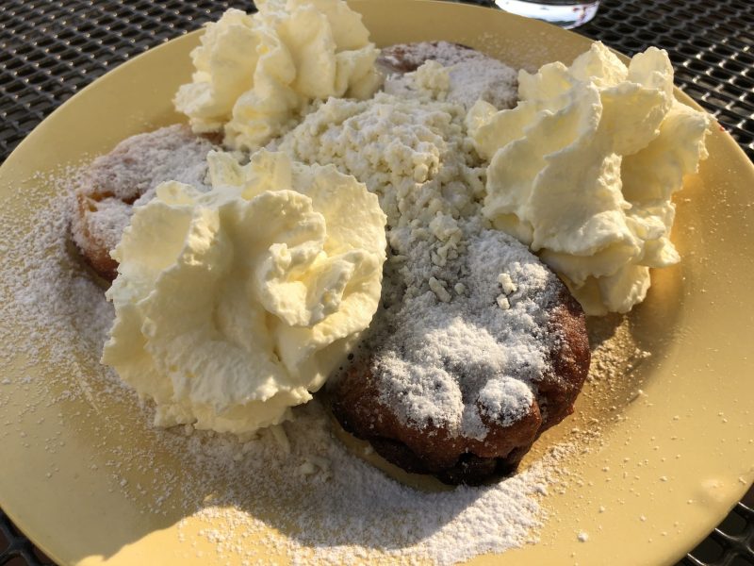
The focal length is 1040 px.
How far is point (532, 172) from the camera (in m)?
0.303
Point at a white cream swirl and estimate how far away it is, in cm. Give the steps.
Pixel: (244, 290)
Edges: (139, 394), (354, 179)
Size in pixels = √((354 - 139)² + (394 - 179)²) = 304 px
Physical size ≈ 8.0 cm
Distance from the camera = focal length · physical size / size in pixels = 1040 · 8.0 / 304 = 27.4 cm
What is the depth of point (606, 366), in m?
0.301
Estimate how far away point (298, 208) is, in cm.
27.3
